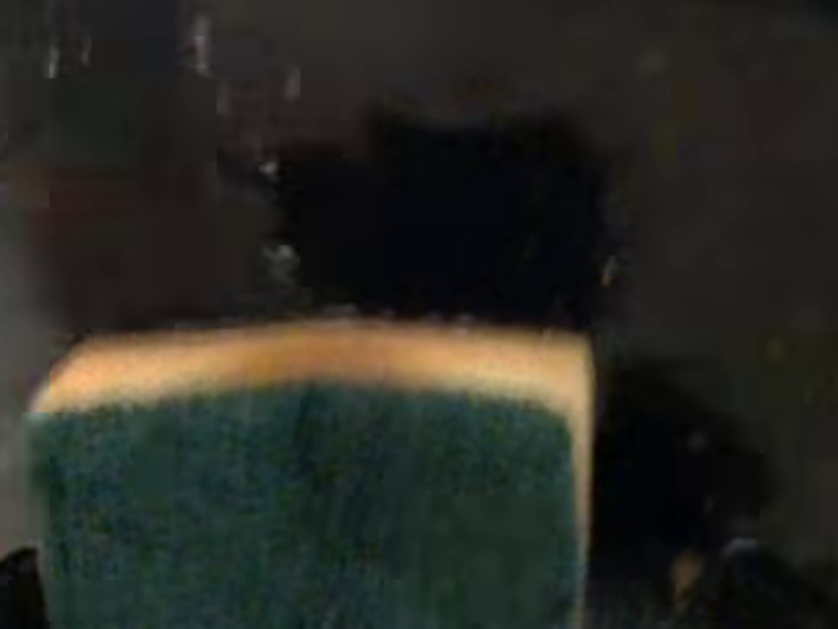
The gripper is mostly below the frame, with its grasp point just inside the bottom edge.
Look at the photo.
**Relative to my fingertips, how far to the side is the green-and-yellow sponge in centimeters?**
left: 0.7 cm

**As seen by the hand camera, should the hand move up or down to line up on the green-and-yellow sponge?**
up

**Depth of the green-and-yellow sponge from the viewer in centimeters?**
7.9 cm

